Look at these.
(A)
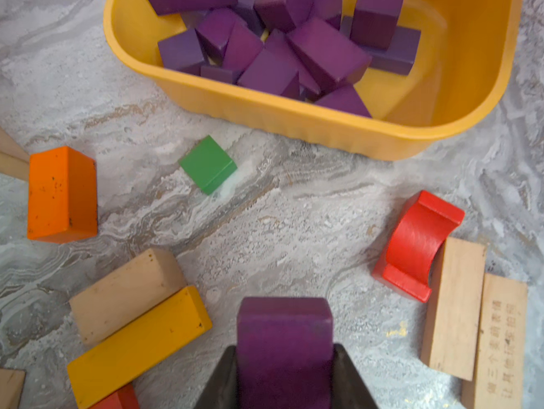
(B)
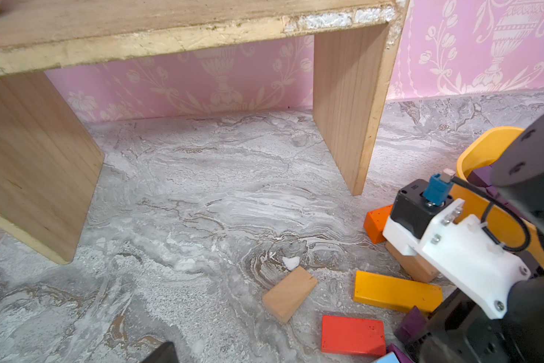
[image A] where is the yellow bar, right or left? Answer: left
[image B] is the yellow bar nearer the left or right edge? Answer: right
